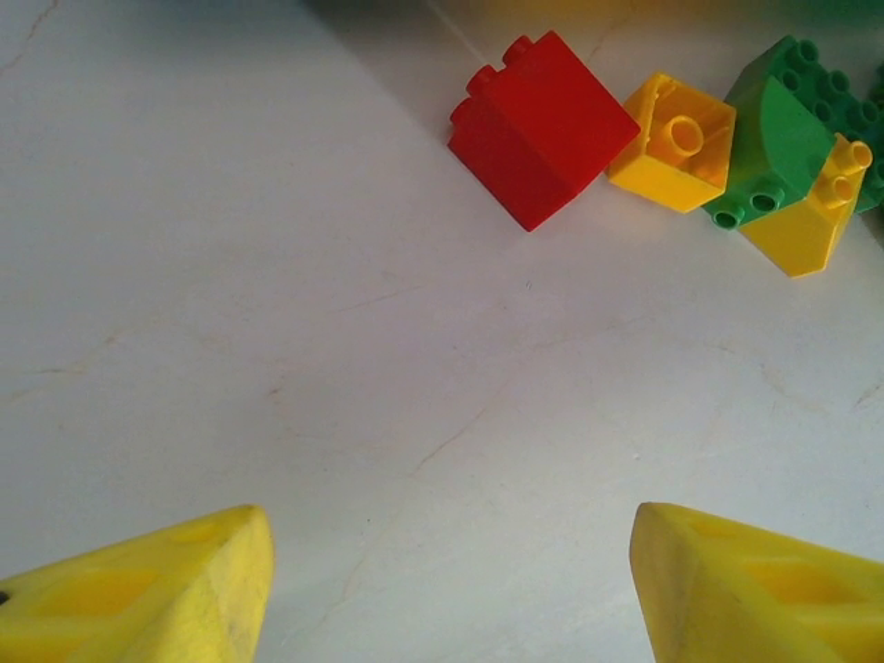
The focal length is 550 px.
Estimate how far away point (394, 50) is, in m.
0.171
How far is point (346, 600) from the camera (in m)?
0.142
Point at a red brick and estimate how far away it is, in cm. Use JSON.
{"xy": [542, 129], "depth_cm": 14.5}
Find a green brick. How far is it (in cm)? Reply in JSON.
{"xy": [774, 118], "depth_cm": 17.0}
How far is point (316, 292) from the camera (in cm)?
15.3
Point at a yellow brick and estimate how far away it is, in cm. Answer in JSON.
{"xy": [673, 141], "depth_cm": 17.0}
